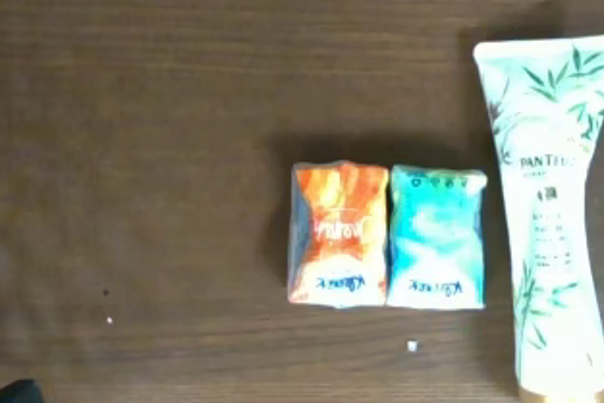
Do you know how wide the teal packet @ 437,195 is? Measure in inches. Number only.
1.9
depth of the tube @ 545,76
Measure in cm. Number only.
32.3
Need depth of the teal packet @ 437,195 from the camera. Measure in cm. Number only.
32.5
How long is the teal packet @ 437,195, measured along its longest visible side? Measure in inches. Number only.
2.8
